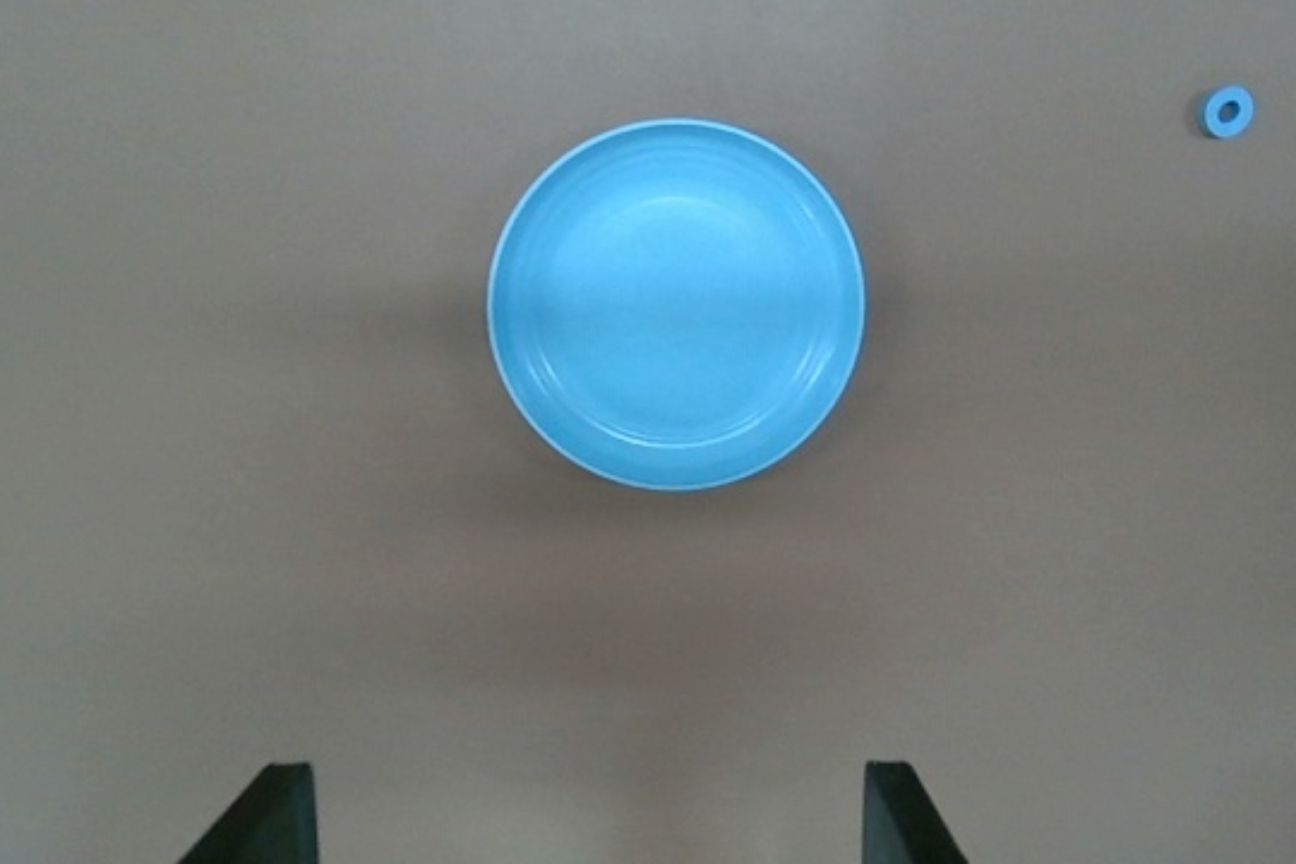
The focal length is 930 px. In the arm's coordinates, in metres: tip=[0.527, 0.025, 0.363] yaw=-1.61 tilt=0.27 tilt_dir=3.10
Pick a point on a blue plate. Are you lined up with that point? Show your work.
Blue plate: at (673, 303)
Where the gripper would land: (630, 307)
Offset right in the image ~ 0.023 m
Offset up in the image ~ 0.002 m
Image right, in the arm's axes = (cos(yaw), sin(yaw)) = (cos(-1.61), sin(-1.61)) = (-0.039, -0.999)
Image up, in the arm's axes = (-sin(yaw), cos(yaw)) = (0.999, -0.039)
Move = offset right * image right + offset up * image up = 0.023 * (-0.039, -0.999) + 0.002 * (0.999, -0.039) = (0.001, -0.023) m
Goal = tip + move = (0.527, 0.025) + (0.001, -0.023) = (0.528, 0.002) m
Distance to move = sqrt(0.001**2 + (-0.023)**2) = 0.023 m
Lined up (within 0.02 m)? 0.023 >= 0.02, so no
